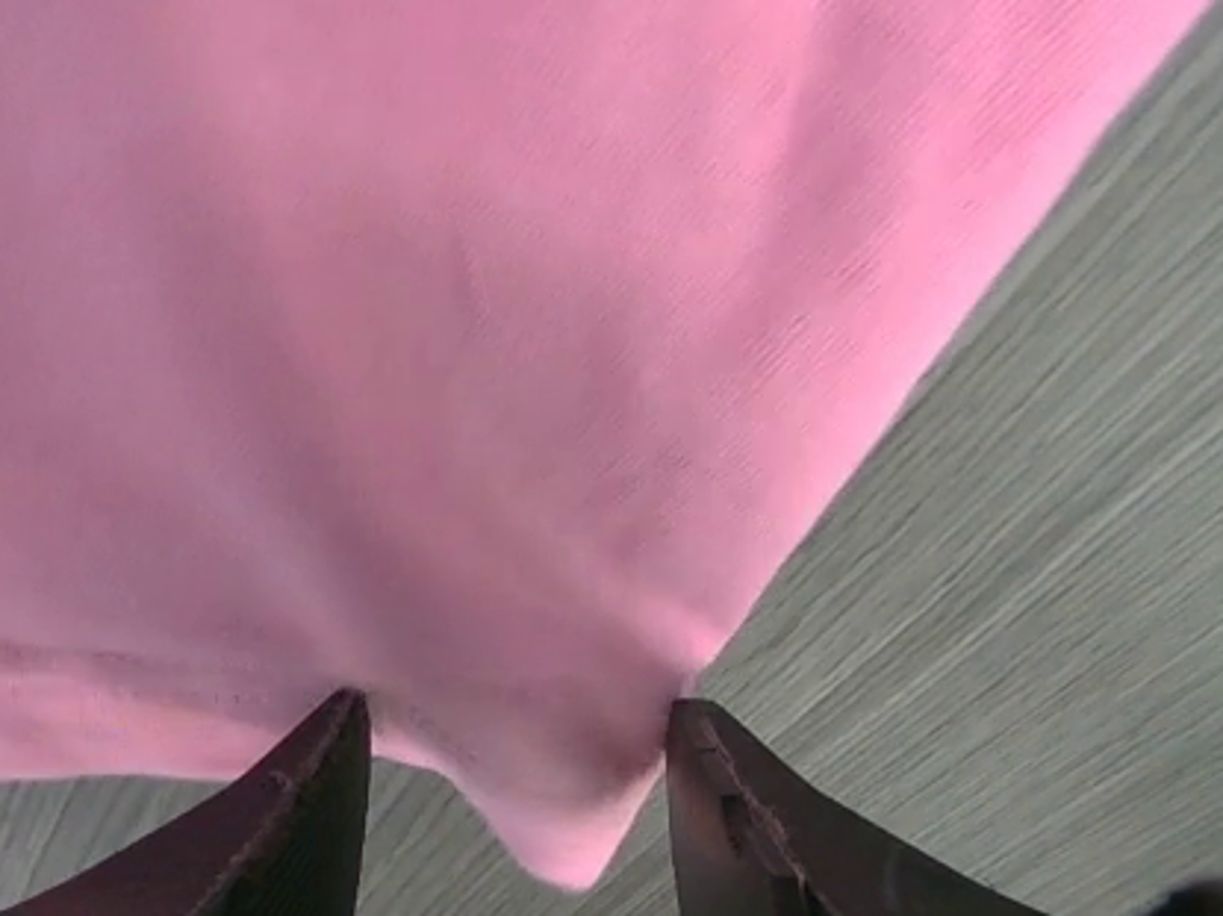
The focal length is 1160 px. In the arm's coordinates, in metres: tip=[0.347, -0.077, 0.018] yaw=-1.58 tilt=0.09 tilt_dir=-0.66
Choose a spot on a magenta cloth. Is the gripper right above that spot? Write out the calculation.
Magenta cloth: at (193, 296)
Spot straight below the gripper: (526, 693)
Gap right in the picture: about -0.031 m
Gap up in the picture: about 0.061 m
Picture right, in the arm's axes = (cos(yaw), sin(yaw)) = (cos(-1.58), sin(-1.58)) = (-0.009, -1.000)
Picture up, in the arm's axes = (-sin(yaw), cos(yaw)) = (1.000, -0.009)
Move = gap right * picture right + gap up * picture up = -0.031 * (-0.009, -1.000) + 0.061 * (1.000, -0.009) = (0.061, 0.030) m
Goal = tip + move = (0.347, -0.077) + (0.061, 0.030) = (0.408, -0.047) m
Distance to move = sqrt(0.061^2 + 0.030^2) = 0.068 m
Lined up (within 0.02 m)? 0.068 >= 0.02, so no
